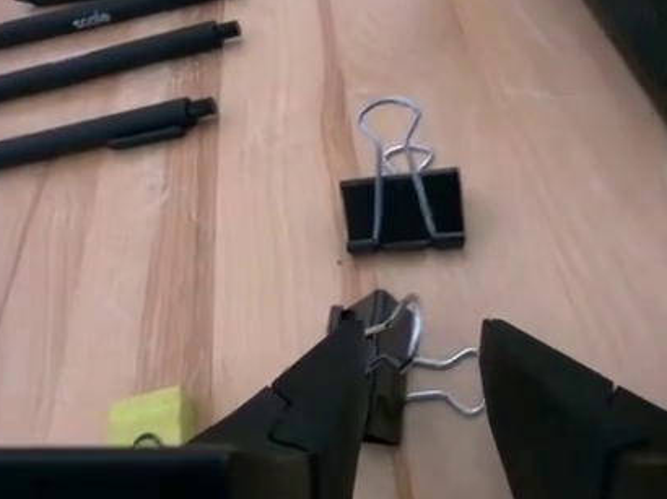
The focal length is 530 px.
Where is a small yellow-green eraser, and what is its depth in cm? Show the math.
Pixel: (152, 416)
Opposite edges: (111, 419), (194, 414)
Size in the image = sqrt((194 - 111)**2 + (419 - 414)**2) = 83 px
Physical size ~ 2.1 cm
Distance from the camera = focal length * physical size / size in the image = 530 * 2.1 / 83 = 13.4 cm
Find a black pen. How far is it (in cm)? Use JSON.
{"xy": [156, 124], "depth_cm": 19.1}
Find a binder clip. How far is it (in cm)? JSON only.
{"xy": [402, 207], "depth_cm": 14.2}
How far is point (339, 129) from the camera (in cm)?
17.7
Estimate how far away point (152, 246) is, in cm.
16.7
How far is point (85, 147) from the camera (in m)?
0.198
